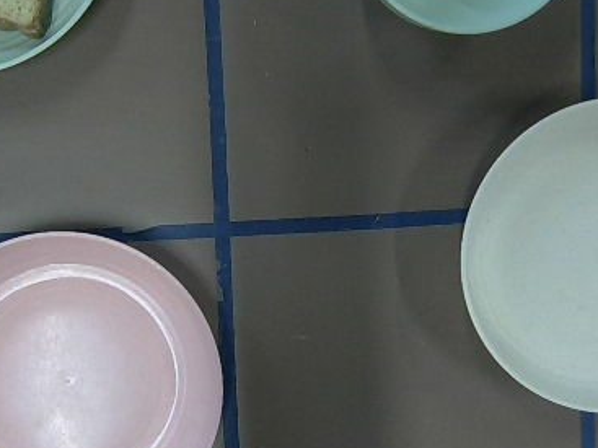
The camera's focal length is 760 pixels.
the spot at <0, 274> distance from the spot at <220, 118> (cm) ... 17.3
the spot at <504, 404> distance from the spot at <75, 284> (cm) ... 29.7
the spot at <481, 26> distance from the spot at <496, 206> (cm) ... 11.4
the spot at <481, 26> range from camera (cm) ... 45.6
